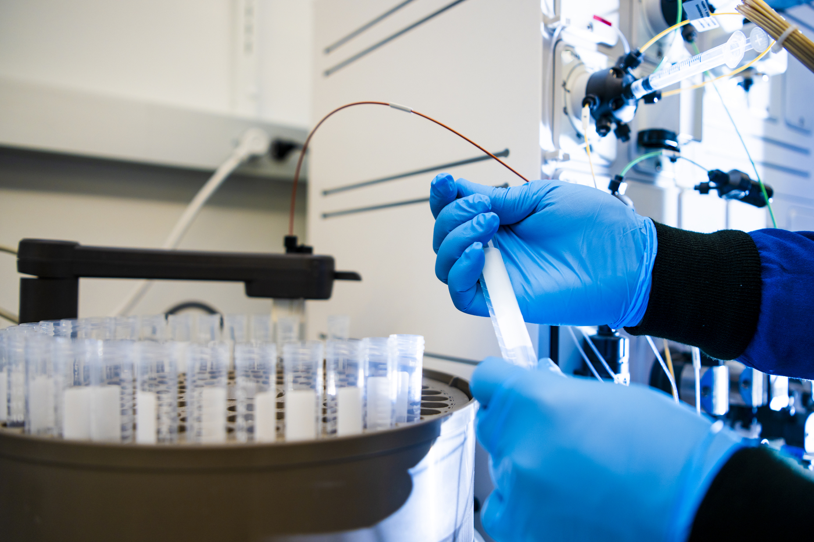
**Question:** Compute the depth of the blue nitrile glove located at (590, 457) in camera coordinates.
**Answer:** 27.4 cm

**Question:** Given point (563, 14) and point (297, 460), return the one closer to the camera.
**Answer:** point (297, 460)

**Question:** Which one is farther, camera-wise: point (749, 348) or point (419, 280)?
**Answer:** point (419, 280)

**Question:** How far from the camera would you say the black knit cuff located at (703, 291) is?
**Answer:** 38.4 cm

